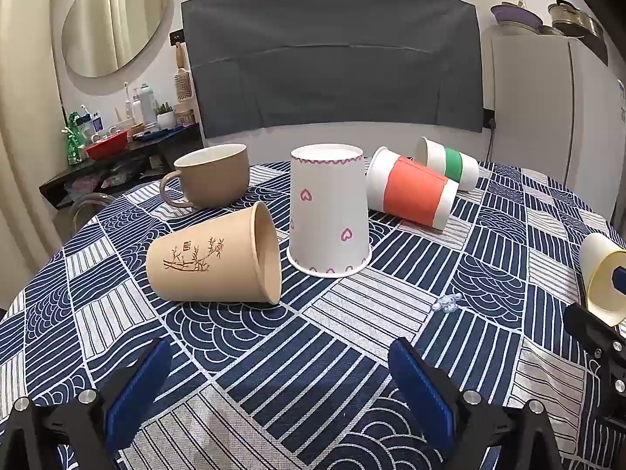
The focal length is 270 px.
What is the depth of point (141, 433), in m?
0.117
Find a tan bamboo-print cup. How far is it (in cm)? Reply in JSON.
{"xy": [214, 264], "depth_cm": 16.0}
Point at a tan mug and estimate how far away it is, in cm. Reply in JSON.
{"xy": [212, 175], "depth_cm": 30.4}
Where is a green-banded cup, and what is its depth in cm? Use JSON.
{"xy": [450, 164], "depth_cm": 29.2}
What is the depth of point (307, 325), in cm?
17.5
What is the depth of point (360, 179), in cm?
17.7
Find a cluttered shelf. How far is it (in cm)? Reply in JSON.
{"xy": [141, 149], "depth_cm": 71.3}
